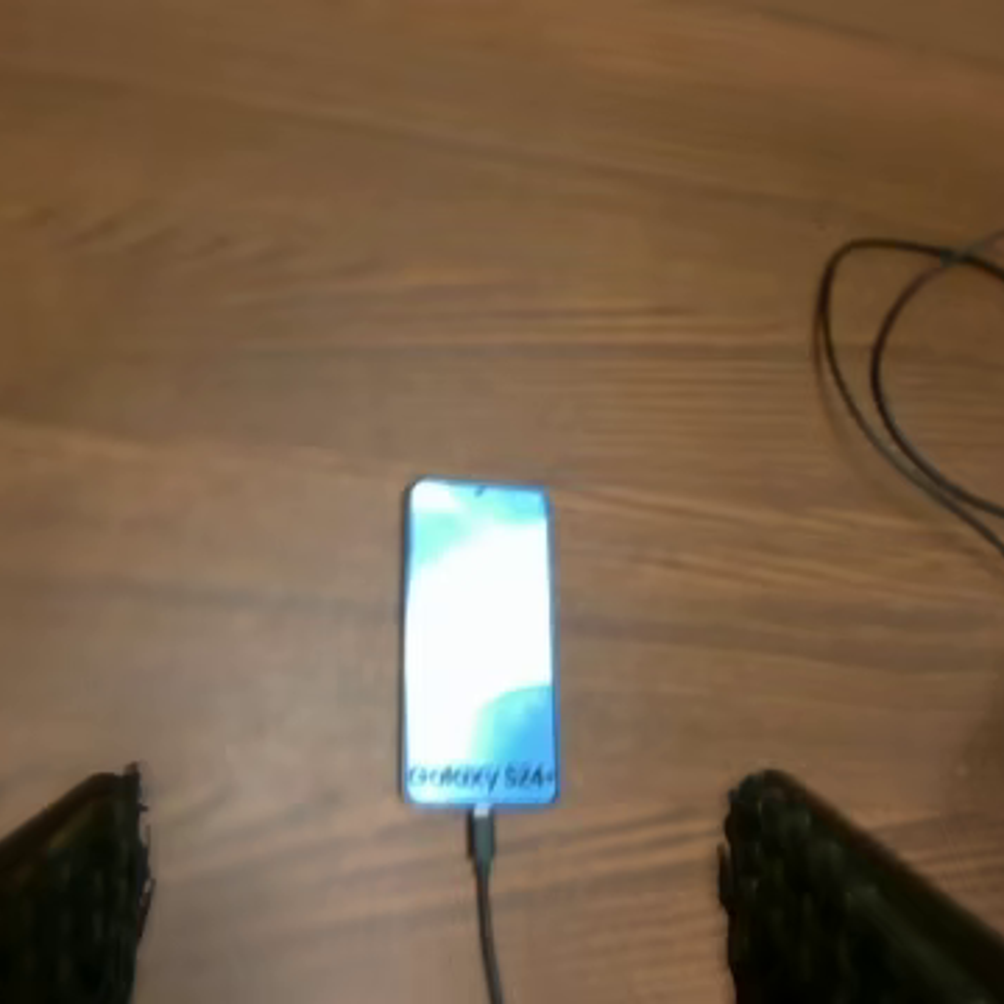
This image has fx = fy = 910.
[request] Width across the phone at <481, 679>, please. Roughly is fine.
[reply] 8 cm
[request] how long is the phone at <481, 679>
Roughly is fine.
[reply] 16 cm
